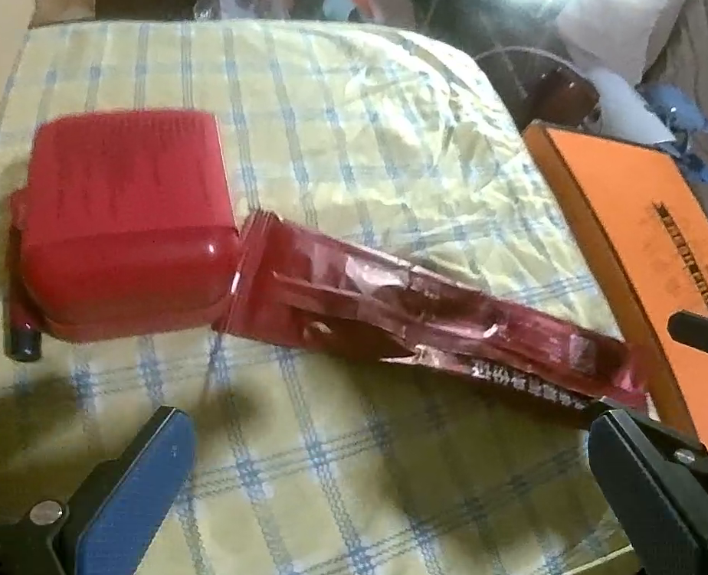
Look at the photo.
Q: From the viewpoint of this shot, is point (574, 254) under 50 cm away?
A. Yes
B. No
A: A.
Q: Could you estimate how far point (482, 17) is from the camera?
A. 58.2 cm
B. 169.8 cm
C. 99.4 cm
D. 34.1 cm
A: A.
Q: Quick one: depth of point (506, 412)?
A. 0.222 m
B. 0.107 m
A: A.
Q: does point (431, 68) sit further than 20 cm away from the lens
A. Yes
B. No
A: A.
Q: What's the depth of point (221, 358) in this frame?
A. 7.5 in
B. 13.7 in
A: A.
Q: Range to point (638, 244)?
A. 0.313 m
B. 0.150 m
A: A.
